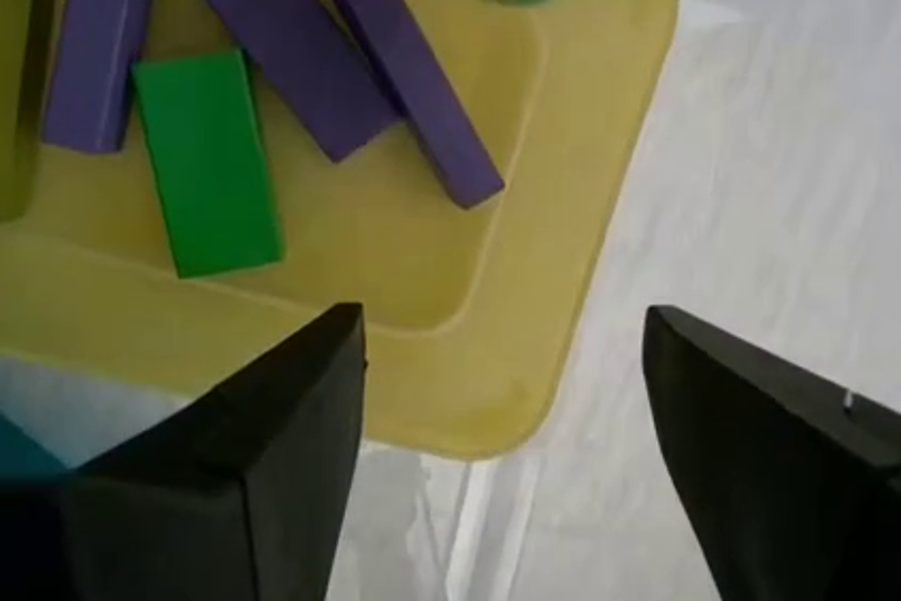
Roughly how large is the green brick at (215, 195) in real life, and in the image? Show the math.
Physical span ≈ 5.9 cm
Edges: (186, 57), (231, 272)
Span in the image = √((231 - 186)² + (272 - 57)²) = 220 px
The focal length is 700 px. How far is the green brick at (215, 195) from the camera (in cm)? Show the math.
Distance from the camera = focal length · physical span / span in the image = 700 · 5.9 / 220 = 18.8 cm
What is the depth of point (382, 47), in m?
0.185
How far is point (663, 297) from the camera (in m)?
0.241
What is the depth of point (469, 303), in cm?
23.1
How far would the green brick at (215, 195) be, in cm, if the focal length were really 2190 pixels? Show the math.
Distance from the camera = focal length · physical span / span in the image = 2190 · 5.9 / 220 = 58.7 cm
